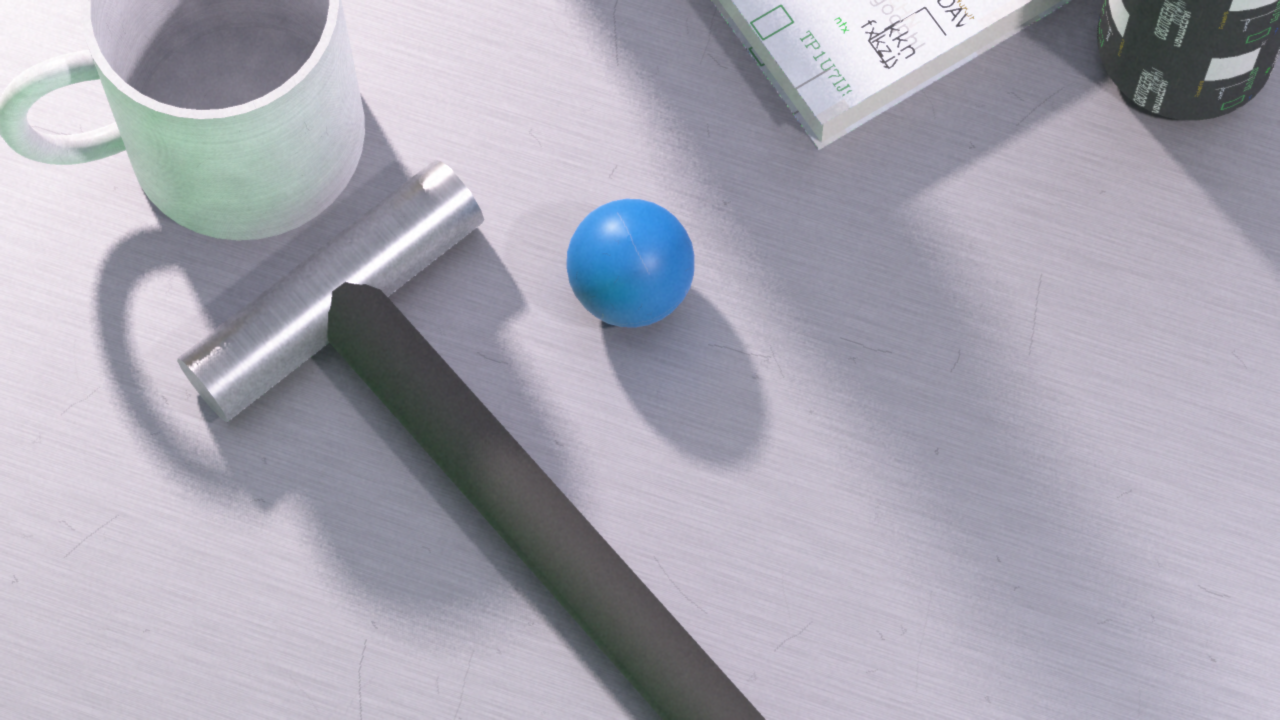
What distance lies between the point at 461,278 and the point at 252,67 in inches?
4.21

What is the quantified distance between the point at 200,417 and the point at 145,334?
0.036m

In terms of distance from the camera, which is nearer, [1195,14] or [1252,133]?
[1195,14]

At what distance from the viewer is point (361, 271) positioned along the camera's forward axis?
1.094 m

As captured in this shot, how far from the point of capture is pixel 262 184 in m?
1.086

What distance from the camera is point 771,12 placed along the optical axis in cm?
113.1

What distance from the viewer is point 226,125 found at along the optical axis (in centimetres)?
103.9

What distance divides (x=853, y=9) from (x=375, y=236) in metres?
0.183

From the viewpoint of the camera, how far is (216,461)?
1097 millimetres

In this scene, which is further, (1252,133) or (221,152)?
(1252,133)

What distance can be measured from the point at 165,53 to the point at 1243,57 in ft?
1.204

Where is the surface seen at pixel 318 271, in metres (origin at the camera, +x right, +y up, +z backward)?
(-0.106, 0.029, -1.093)

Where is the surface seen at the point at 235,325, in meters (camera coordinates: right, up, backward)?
(-0.133, 0.011, -1.088)

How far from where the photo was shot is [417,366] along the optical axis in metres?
1.081

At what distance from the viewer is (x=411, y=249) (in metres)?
1.099

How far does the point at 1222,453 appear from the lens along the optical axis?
1096mm
